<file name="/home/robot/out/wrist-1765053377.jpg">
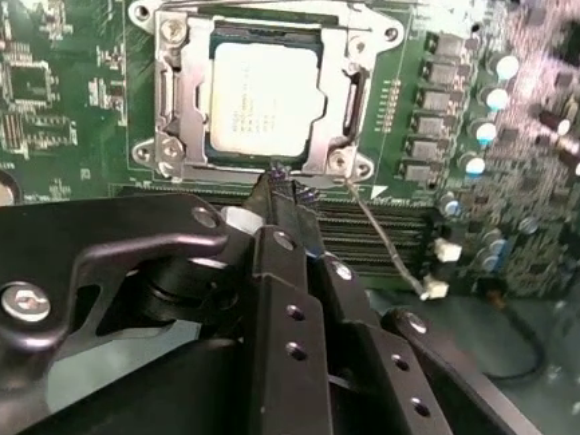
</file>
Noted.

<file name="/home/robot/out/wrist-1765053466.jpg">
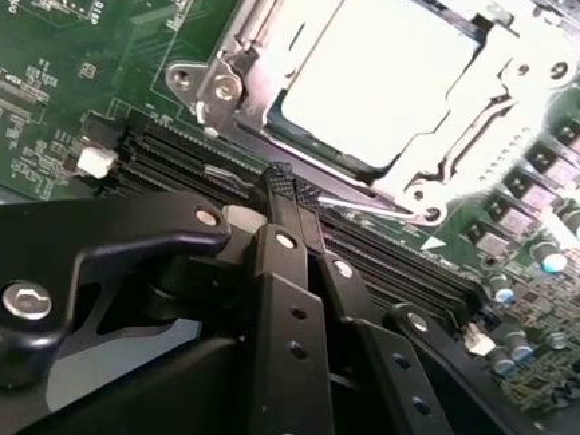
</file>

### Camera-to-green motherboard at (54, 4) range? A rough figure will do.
14 centimetres, roughly.

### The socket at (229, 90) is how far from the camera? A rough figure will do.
The socket at (229, 90) sits about 15 centimetres away.

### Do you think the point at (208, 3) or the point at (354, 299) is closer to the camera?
The closer one is the point at (354, 299).

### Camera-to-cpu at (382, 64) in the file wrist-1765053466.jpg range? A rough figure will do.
Around 15 centimetres.

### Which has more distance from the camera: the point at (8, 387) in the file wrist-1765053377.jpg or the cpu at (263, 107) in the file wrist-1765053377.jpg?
The cpu at (263, 107) in the file wrist-1765053377.jpg is further.

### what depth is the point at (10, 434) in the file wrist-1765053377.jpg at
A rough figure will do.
Maybe 6 centimetres.

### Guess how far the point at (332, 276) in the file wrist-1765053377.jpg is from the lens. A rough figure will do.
Its depth is about 12 centimetres.

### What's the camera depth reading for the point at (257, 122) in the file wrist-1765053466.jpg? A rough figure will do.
It's about 16 centimetres away.

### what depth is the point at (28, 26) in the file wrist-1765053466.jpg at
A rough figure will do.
It's about 15 centimetres away.

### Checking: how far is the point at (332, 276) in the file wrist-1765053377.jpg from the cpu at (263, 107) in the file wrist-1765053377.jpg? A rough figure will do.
Just about 11 centimetres.

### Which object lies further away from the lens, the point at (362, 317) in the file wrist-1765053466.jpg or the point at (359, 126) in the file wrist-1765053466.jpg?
I'd go with the point at (359, 126) in the file wrist-1765053466.jpg.

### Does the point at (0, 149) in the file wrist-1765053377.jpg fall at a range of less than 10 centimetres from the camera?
No.

